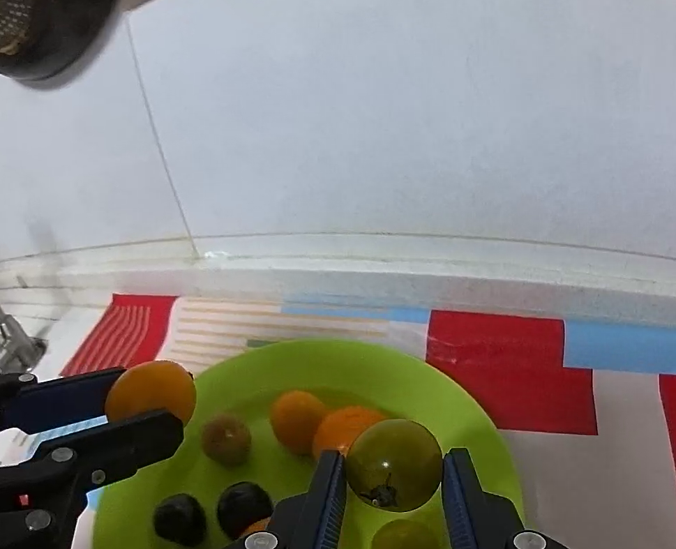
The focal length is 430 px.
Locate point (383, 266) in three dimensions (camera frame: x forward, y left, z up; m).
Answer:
(0.275, -0.029, 0.005)

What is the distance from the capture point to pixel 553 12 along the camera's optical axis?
16.3 centimetres

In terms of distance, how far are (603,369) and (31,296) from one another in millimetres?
586

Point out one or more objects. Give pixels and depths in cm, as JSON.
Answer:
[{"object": "green plate", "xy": [457, 418], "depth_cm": 19.6}, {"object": "green tomato", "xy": [394, 471], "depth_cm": 10.1}]

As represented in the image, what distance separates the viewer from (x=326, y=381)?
9.36 inches

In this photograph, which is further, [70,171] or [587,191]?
[70,171]

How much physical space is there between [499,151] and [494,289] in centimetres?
8.5

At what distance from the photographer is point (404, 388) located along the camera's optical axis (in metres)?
0.220

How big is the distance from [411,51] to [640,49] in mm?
118

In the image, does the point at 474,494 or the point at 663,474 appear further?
the point at 663,474

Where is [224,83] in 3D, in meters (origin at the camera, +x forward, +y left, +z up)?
(0.242, 0.072, 0.120)

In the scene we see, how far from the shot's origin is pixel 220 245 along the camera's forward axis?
32.1 centimetres

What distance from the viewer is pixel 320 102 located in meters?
0.233

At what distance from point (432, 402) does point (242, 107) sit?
0.205 meters

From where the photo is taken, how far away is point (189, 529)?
0.166 m

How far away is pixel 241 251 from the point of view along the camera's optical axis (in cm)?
31.7

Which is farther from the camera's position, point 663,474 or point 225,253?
point 225,253

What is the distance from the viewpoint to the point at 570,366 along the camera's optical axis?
0.223m
